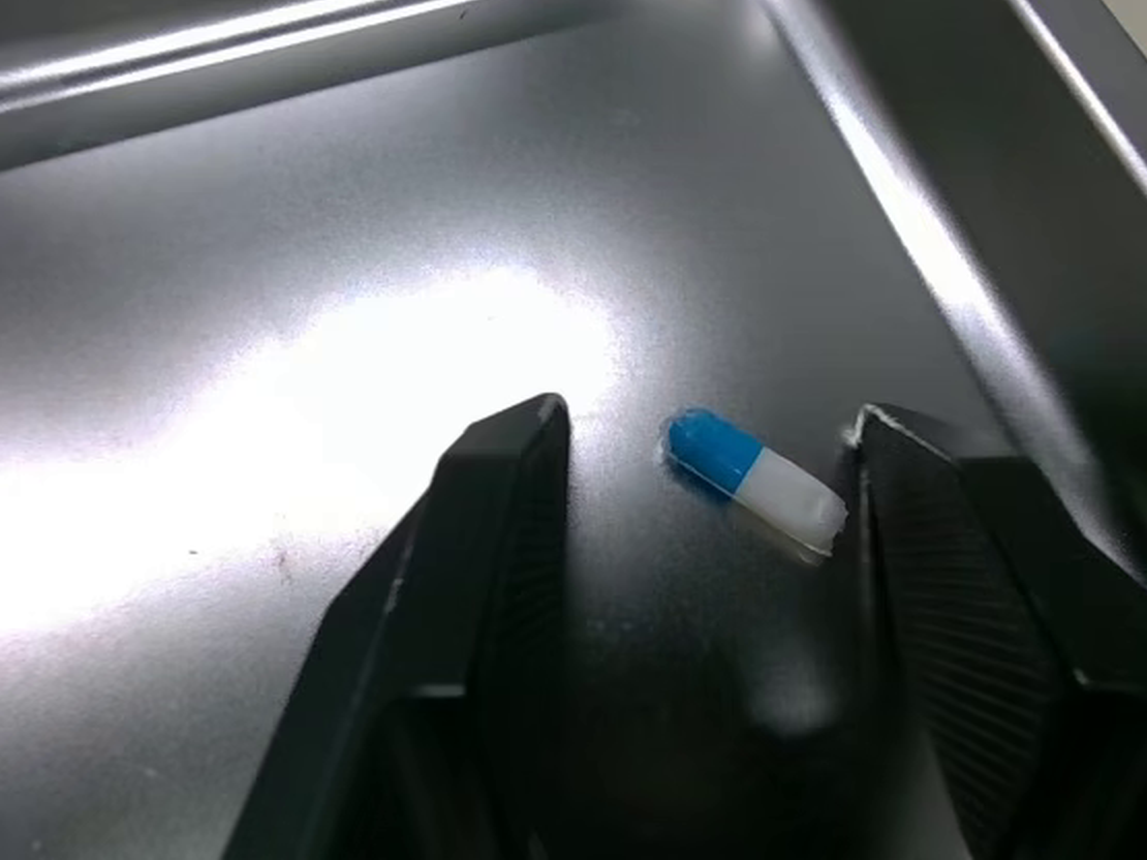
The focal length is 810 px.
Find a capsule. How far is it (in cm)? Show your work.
Position in the image: (705, 445)
Opposite edges: (672, 422), (838, 531)
Span in the image = sqrt((838 - 672)**2 + (531 - 422)**2) = 199 px
Real span ~ 2.4 cm
Distance from the camera = focal length * real span / span in the image = 810 * 2.4 / 199 = 9.8 cm
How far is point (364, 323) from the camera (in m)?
0.11
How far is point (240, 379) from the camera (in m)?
0.10
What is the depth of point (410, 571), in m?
0.07
